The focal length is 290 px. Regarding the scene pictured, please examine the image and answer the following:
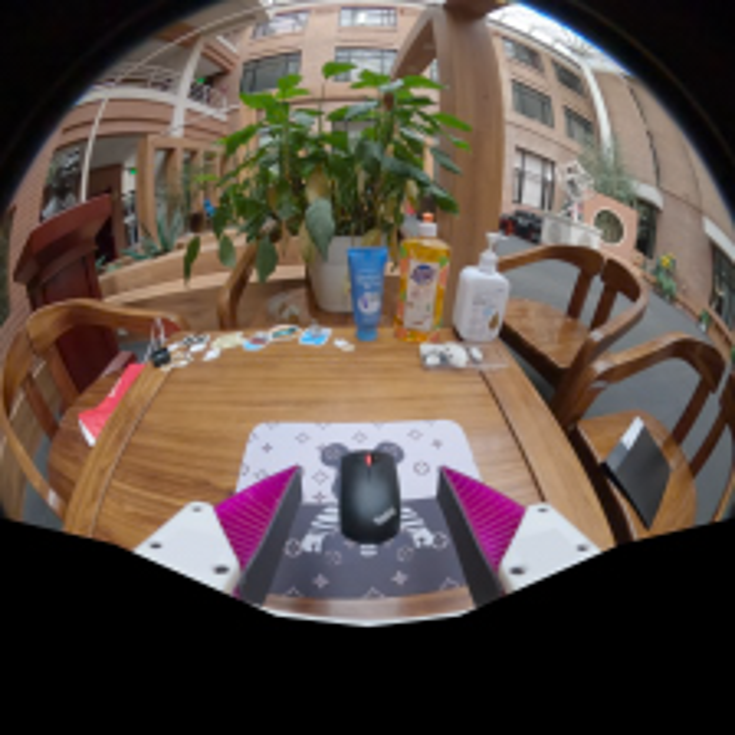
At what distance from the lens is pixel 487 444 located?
31.6 centimetres

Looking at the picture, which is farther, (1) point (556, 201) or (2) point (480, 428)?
(1) point (556, 201)

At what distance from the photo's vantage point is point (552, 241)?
4465 millimetres

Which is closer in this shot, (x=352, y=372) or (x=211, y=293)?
(x=352, y=372)

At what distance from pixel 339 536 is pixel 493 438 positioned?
0.215 m

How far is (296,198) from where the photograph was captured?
71.9 centimetres

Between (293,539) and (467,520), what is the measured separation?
0.185 metres

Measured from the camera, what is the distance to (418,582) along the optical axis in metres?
0.187

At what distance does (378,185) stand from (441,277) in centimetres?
51.0

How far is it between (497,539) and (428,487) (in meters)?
0.194

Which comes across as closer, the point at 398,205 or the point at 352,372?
the point at 352,372

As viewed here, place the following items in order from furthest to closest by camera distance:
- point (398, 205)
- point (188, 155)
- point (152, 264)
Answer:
1. point (188, 155)
2. point (152, 264)
3. point (398, 205)

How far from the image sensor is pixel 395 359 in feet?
1.513

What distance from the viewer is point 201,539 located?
73 mm

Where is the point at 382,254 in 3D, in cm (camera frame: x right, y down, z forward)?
(2.3, -17.7, 43.0)

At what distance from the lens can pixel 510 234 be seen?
5760 mm

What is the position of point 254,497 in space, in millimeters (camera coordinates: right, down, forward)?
(-55, 63, 121)

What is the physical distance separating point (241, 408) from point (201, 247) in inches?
84.58

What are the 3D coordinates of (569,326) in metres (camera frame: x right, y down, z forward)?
(0.854, -0.170, 0.989)

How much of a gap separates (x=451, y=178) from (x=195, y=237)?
1.233m

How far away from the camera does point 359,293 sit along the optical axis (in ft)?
1.508

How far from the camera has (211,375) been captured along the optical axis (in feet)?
1.350

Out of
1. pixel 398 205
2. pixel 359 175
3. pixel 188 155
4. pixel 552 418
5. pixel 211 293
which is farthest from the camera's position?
pixel 188 155
